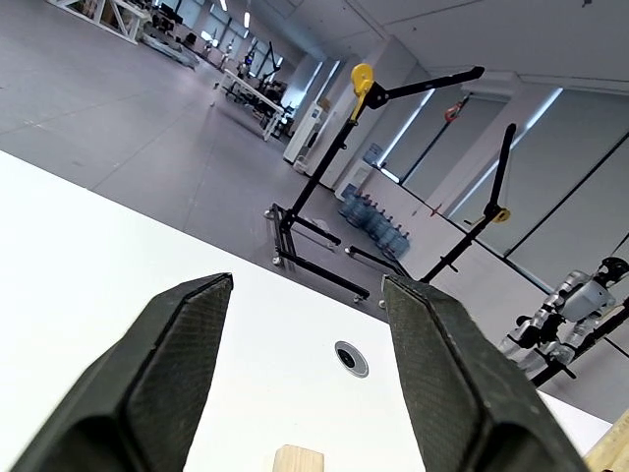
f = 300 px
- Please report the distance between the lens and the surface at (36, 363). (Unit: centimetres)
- 19.9 cm.
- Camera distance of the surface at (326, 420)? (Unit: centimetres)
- 30.4 cm.
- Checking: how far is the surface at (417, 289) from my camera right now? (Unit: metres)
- 0.081 m.
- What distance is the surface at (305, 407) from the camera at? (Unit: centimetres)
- 30.1 cm.
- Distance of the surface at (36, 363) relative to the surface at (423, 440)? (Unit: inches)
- 9.8 in.
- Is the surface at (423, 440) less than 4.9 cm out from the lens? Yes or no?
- No.
